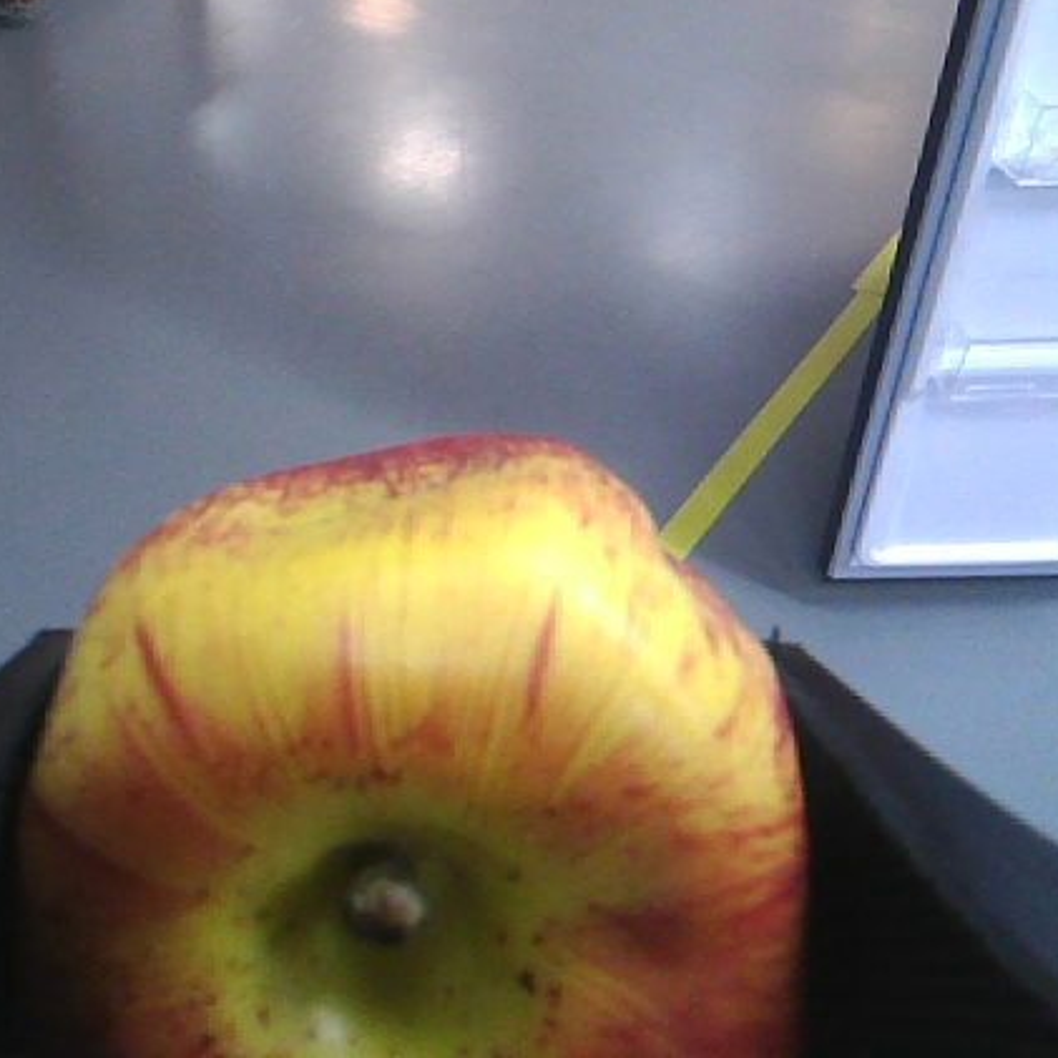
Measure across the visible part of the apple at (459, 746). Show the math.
True size: about 5.8 cm
Opposite edges: (38, 746), (792, 746)
Size in the image = 792 - 38 = 754 px
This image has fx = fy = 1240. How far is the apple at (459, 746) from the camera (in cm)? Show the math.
Distance = focal length * true size / size in the image = 1240 * 5.8 / 754 = 9.5 cm
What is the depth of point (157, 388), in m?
2.162
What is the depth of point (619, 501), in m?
0.101
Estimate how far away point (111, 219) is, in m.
2.655
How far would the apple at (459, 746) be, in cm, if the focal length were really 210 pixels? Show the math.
Distance = focal length * true size / size in the image = 210 * 5.8 / 754 = 1.6 cm
